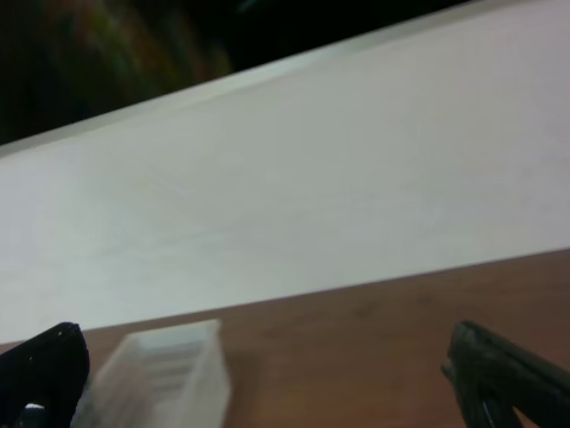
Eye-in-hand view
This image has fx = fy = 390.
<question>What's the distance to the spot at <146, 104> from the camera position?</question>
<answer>~24 in</answer>
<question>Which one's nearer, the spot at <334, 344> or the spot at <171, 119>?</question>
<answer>the spot at <334, 344></answer>
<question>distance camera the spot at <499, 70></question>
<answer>~20 in</answer>
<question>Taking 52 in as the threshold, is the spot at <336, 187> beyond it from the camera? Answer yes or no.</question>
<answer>no</answer>
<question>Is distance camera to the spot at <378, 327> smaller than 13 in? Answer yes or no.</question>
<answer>no</answer>
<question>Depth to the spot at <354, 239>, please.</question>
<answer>~24 in</answer>
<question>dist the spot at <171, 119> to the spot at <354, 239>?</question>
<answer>~13 in</answer>
